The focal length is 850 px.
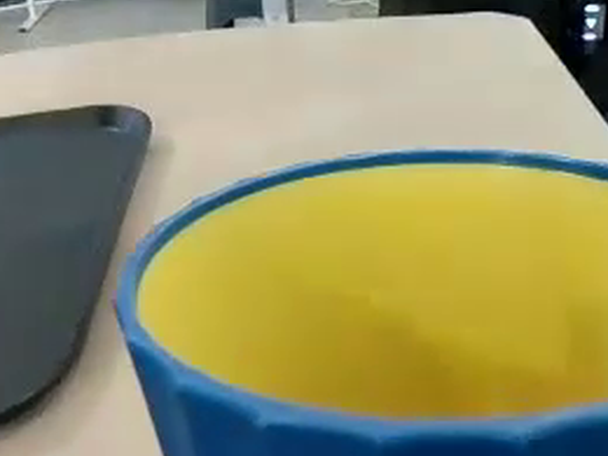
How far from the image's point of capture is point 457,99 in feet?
2.007

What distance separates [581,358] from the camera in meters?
0.121

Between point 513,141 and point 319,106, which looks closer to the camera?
point 513,141

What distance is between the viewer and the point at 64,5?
4428 millimetres

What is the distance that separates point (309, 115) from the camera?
0.609 metres

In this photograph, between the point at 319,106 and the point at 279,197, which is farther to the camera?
the point at 319,106

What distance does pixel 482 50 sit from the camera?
0.702 metres

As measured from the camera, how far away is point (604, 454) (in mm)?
64

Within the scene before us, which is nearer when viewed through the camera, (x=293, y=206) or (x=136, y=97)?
(x=293, y=206)

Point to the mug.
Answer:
(454,452)

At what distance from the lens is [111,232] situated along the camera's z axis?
1.536 feet

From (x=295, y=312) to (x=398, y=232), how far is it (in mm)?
19

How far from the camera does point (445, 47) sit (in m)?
0.716

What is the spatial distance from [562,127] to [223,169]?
230mm

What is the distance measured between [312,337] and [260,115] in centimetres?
50.2

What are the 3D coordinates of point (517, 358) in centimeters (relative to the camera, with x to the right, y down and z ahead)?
(3.3, 2.0, 12.7)

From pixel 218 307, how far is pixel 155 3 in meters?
4.421

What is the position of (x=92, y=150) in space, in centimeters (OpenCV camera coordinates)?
(-14.9, -5.3, 58.2)
